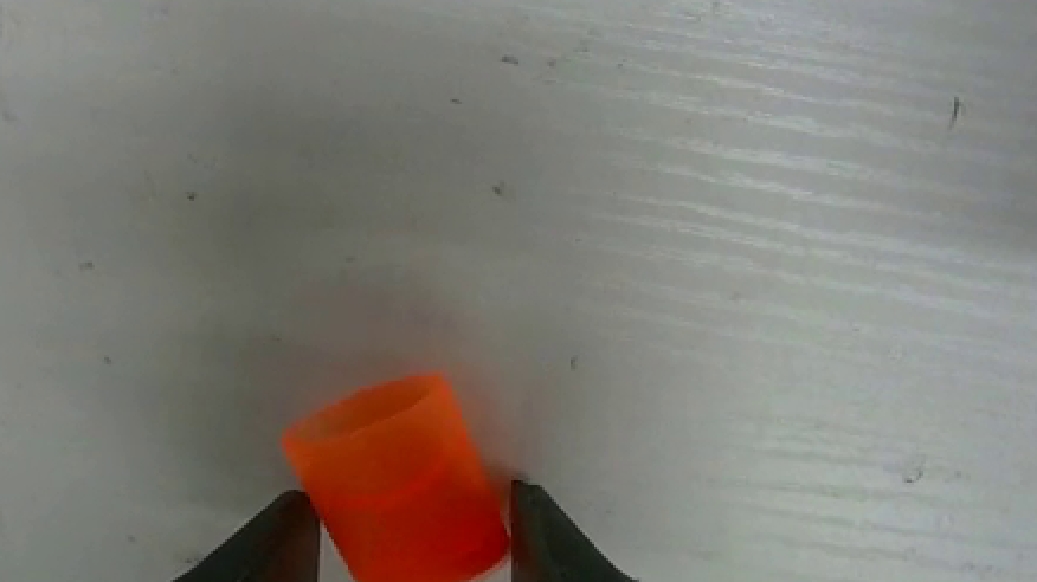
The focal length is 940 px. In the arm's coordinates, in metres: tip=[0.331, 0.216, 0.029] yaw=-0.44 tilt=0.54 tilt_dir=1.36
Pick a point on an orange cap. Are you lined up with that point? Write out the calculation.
Orange cap: pixel (387, 464)
Spot straight below the gripper: (414, 508)
Gap right in the image ≈ -0.002 m
Gap up in the image ≈ 0.013 m
Image right, in the arm's axes = (cos(yaw), sin(yaw)) = (cos(-0.44), sin(-0.44)) = (0.905, -0.426)
Image up, in the arm's axes = (-sin(yaw), cos(yaw)) = (0.426, 0.905)
Move = gap right × image right + gap up × image up = -0.002 × (0.905, -0.426) + 0.013 × (0.426, 0.905) = (0.004, 0.013) m
Goal = tip + move = (0.331, 0.216) + (0.004, 0.013) = (0.335, 0.229) m
Distance to move = √(0.004² + 0.013²) = 0.014 m
Lined up (within 0.02 m)? 0.014 < 0.02, so yes
